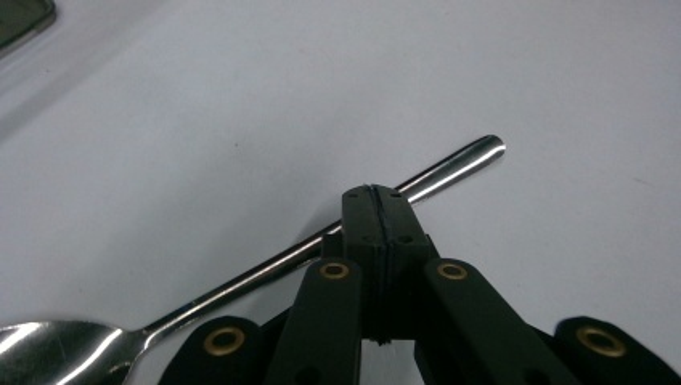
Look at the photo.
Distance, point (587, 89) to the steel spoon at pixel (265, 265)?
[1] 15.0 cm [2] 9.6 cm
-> 1
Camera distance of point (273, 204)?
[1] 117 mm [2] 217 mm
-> 1
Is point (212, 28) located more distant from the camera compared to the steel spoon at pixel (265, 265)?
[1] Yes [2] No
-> 1
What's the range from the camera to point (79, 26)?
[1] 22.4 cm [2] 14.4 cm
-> 2
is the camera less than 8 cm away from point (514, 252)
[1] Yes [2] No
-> 2
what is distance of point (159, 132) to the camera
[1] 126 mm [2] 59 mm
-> 1
